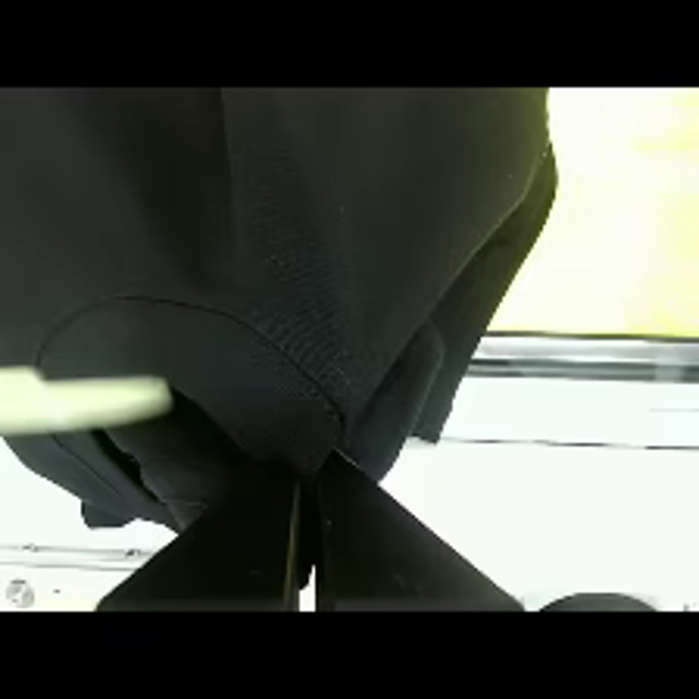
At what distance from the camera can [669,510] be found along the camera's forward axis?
1.409ft

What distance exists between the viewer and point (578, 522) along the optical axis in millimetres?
445

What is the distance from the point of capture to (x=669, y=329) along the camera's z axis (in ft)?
1.282

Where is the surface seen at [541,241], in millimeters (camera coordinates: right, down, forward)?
(128, -78, 385)

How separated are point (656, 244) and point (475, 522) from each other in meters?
0.194

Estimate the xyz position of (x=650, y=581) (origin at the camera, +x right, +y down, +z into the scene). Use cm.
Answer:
(21.4, 12.0, 44.2)

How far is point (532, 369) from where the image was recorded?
0.415m

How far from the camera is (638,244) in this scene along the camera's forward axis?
0.377m

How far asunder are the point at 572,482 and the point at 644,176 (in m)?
0.182

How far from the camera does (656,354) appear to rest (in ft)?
1.306

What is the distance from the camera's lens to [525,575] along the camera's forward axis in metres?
0.455

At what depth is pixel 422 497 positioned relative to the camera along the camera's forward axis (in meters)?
0.451

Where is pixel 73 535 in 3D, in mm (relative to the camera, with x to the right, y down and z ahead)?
(-154, 99, 481)

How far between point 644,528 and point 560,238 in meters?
0.188

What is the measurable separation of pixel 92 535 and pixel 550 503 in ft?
0.980

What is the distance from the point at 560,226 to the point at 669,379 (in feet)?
0.358

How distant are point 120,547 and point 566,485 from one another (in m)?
0.292

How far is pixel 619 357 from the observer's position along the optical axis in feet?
1.324
